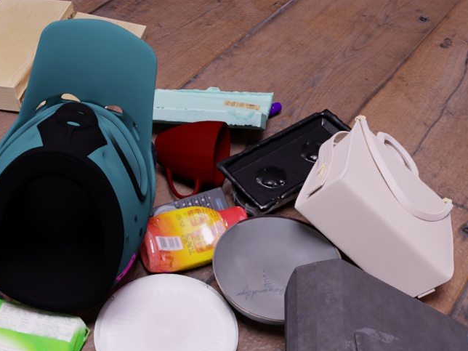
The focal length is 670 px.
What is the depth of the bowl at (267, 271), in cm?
75.8
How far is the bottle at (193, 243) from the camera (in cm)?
79.7
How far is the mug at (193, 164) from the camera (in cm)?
87.3
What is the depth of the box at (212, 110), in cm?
95.2
